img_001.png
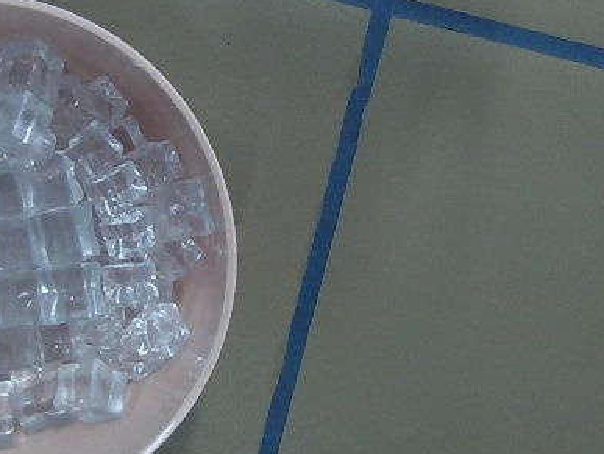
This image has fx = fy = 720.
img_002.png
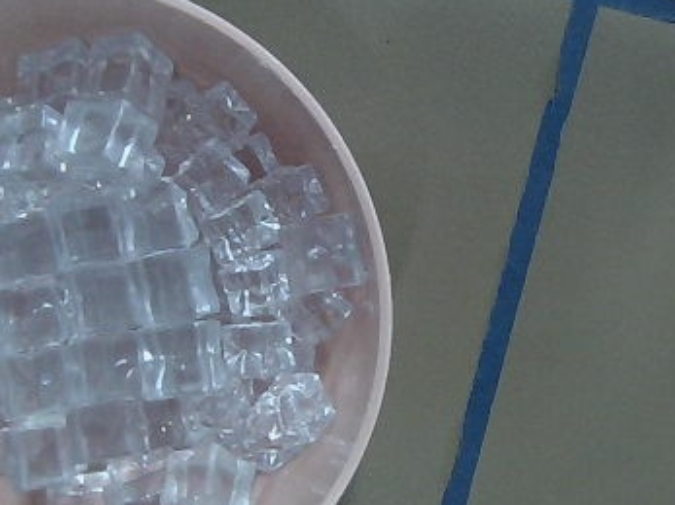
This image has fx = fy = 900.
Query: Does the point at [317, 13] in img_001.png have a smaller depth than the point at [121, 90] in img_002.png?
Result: no
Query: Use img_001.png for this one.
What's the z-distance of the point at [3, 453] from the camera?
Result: 12.2 inches
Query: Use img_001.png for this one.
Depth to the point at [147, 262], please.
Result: 12.3 inches
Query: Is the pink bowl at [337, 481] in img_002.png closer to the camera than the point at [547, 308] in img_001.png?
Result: yes
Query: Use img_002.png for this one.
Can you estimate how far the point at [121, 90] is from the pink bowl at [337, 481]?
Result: 5.7 inches
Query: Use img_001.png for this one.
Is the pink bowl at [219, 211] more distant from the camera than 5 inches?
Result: yes
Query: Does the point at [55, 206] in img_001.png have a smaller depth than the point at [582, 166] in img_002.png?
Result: yes
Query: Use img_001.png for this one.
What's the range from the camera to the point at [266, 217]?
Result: 14.5 inches
